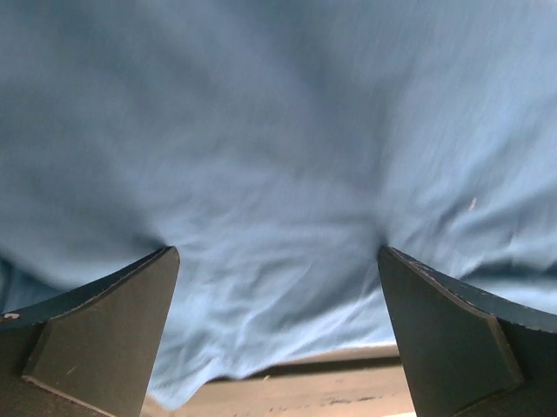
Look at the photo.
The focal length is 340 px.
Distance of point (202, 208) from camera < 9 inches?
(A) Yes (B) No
(A)
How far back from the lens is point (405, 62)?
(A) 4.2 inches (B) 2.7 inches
(A)
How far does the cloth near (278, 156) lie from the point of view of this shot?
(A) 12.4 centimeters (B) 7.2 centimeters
(A)
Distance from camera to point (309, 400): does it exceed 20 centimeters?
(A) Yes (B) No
(A)
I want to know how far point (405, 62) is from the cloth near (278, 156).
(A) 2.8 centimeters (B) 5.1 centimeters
(B)
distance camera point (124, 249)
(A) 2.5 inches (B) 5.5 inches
(B)
